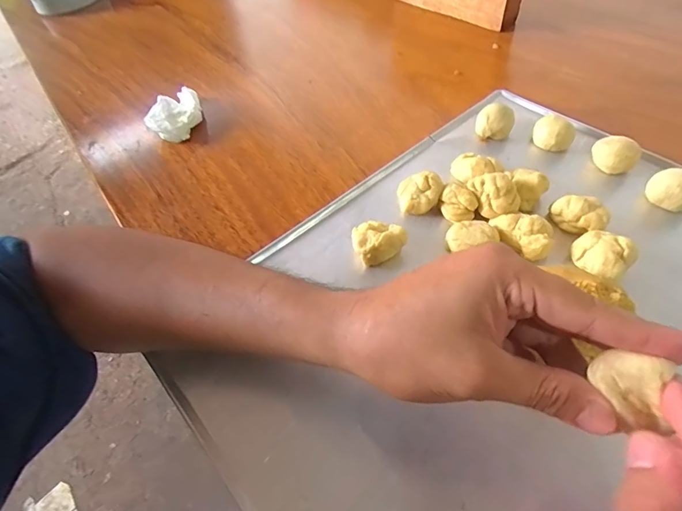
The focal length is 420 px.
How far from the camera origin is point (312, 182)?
41.0 cm

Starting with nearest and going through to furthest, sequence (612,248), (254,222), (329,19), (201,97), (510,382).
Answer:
(510,382)
(612,248)
(254,222)
(201,97)
(329,19)

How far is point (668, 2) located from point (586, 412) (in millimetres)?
717

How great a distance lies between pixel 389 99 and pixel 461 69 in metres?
0.11

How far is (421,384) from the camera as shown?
187 mm

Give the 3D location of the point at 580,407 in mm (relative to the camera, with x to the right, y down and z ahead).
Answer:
(105, 67, 183)

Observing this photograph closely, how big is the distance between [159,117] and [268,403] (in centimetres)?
34.5

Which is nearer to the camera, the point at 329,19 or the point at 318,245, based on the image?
the point at 318,245

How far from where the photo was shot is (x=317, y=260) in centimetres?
34.8

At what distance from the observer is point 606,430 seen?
0.597 feet

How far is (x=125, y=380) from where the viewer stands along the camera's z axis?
114.7 cm

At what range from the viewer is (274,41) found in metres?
0.59

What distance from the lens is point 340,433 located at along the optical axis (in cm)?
26.3

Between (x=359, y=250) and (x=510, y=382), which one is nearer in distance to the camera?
(x=510, y=382)

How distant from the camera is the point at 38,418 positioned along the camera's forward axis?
0.26 m

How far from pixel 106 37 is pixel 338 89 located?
0.34m

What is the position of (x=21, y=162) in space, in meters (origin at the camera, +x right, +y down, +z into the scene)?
(-1.520, -0.442, 1.975)

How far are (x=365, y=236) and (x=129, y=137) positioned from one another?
43.2 centimetres

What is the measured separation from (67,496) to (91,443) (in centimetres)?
11.9

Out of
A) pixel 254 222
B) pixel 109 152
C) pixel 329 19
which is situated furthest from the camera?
pixel 329 19

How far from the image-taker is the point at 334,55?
22.55 inches

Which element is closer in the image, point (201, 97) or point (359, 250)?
point (359, 250)

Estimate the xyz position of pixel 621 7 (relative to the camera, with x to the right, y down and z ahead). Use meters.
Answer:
(0.413, -0.365, 0.612)
